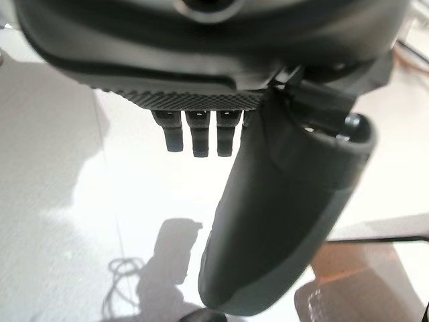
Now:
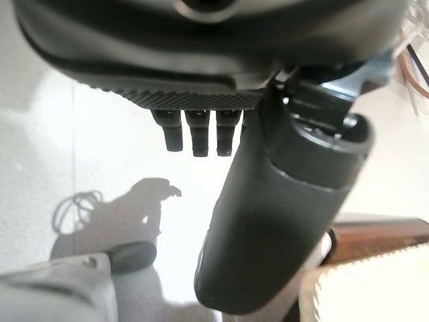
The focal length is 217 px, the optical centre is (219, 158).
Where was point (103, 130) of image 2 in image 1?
[140, 195]
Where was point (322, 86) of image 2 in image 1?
moved
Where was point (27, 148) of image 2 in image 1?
[73, 233]
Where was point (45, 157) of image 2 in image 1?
[92, 238]
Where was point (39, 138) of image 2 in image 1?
[83, 220]
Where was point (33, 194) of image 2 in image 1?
[87, 281]
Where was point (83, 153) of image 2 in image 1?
[126, 224]
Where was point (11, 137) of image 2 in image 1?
[56, 226]
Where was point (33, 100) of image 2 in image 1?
[71, 185]
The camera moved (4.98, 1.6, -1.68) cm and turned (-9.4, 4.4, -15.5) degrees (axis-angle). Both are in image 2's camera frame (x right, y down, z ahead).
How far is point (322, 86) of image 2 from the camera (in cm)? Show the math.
Same point in image 1: it moved, so can't triangulate
Depth ~ 5.5 cm
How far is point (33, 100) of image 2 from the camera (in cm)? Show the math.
Same point in image 1: (71, 185)
Lens distortion: small
Without the rotation = (71, 185) rotated by (9.4, -4.4, 15.5) degrees = (47, 105)
Disparity in x = 47 - 33 = 14 px
Pixels from centre = 47 - 219 = -172 px
Depth = (focal length * move right - pixels from centre * move ahead) / disparity = (217 * 4.98 - (-172) * (-1.68)) / 14 = (1080.66 - 288.96) / 14 = 791.7 / 14 = 56.6 cm
